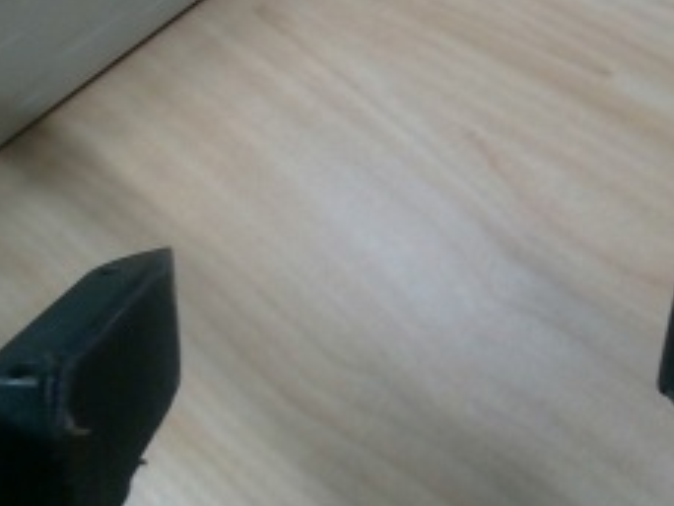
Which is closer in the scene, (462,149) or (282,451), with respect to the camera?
(282,451)

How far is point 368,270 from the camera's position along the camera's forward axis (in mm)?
220

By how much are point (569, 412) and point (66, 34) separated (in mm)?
228

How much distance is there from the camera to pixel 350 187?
0.237 meters

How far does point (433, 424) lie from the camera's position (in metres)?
0.192

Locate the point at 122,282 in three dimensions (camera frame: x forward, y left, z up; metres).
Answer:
(0.086, 0.028, -0.004)

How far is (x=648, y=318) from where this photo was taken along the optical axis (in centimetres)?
19.9

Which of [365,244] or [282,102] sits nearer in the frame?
[365,244]

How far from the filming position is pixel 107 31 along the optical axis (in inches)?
10.45

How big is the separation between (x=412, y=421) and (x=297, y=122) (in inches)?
4.93

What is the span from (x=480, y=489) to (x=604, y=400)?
1.82 inches

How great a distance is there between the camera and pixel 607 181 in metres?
0.225

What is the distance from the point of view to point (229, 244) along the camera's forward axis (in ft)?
0.758

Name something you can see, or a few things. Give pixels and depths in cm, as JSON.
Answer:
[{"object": "bin", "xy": [31, 39], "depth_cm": 24.3}]

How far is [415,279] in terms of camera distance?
21.6 cm

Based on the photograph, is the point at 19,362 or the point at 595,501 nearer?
the point at 19,362

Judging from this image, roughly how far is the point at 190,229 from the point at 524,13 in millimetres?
165

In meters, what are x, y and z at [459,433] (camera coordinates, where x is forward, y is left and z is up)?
(0.190, -0.037, -0.054)
